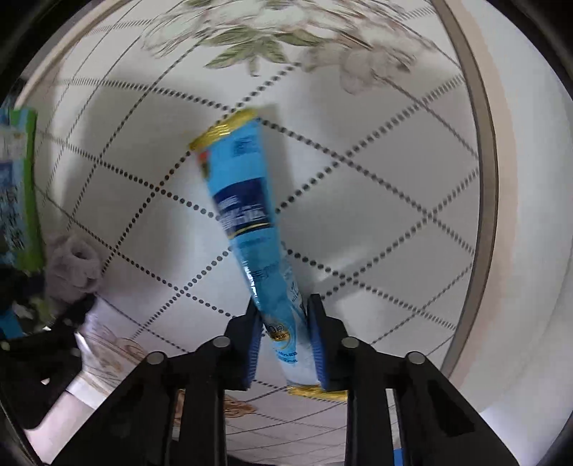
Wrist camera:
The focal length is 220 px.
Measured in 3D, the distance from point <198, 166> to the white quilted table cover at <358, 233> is 9.5 cm.
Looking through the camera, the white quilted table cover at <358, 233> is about 11.6 cm away.
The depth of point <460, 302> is 12.6 cm.
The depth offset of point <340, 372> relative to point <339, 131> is -3.4 cm.
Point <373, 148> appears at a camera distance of 10.2 cm.
